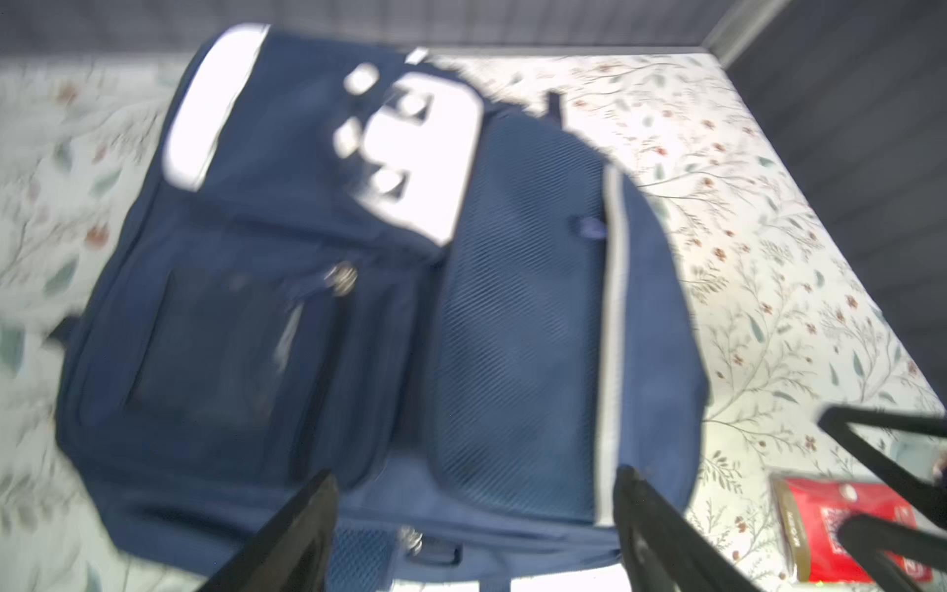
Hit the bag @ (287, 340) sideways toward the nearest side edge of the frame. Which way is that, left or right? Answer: left
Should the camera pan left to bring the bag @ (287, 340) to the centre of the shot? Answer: yes
